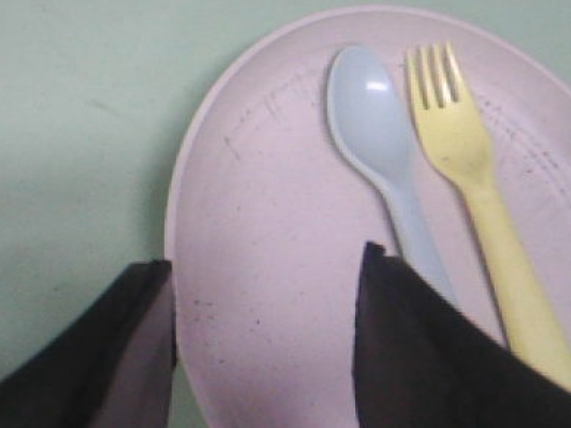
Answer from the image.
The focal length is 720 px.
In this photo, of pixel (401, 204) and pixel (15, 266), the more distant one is pixel (401, 204).
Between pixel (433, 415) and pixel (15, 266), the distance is 6.1 inches.
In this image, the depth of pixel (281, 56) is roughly 9.7 inches.
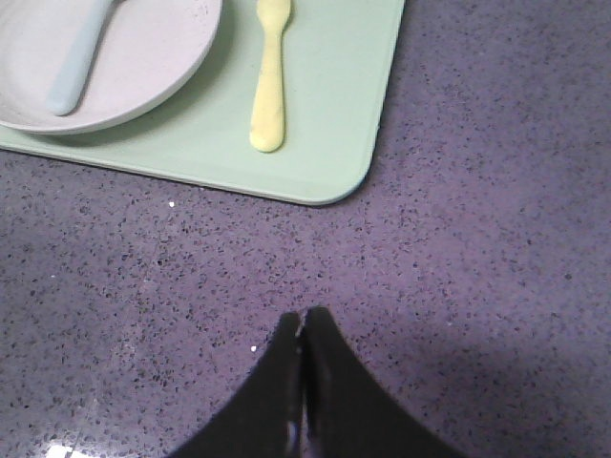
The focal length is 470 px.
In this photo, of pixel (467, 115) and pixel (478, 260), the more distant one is pixel (467, 115).
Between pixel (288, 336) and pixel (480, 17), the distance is 13.2 inches.
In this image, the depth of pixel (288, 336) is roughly 3.9 inches.
